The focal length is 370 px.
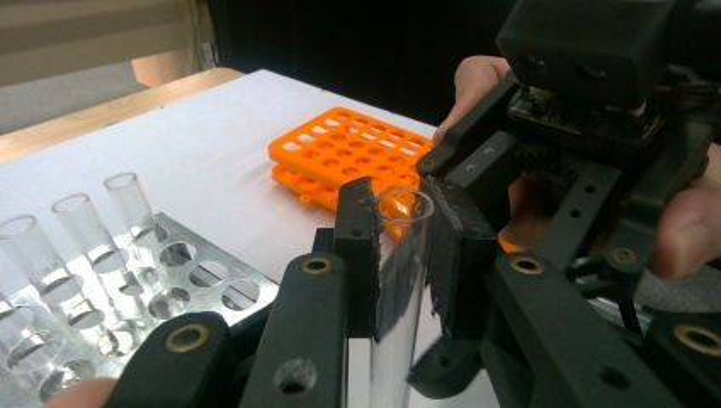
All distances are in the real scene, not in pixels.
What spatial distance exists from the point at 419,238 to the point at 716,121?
0.11m

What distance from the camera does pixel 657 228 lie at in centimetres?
10.8

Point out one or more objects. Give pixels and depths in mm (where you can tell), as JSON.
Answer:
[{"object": "orange plastic rack", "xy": [349, 153], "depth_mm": 355}, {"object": "metal rack", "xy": [196, 272], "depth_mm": 195}, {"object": "clear glass test tube", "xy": [397, 279]}]

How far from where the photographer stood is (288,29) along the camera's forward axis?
53.31 inches

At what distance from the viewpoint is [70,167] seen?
0.37m

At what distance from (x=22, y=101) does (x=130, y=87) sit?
18.26 inches

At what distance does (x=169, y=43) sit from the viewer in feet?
5.36

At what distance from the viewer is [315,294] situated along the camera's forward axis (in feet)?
0.22

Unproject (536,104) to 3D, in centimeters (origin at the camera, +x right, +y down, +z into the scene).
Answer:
(6.4, -3.6, 13.3)

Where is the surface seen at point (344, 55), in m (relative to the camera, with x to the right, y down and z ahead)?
(-0.054, -0.506, 1.252)

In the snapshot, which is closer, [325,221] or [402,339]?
[402,339]

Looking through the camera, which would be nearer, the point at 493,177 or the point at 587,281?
the point at 587,281

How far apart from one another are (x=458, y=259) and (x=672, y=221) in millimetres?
78

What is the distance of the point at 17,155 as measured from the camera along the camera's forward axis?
0.41 metres

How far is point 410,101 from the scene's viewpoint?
1.18 metres

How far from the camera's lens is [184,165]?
391 millimetres

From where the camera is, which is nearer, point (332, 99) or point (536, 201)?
point (536, 201)
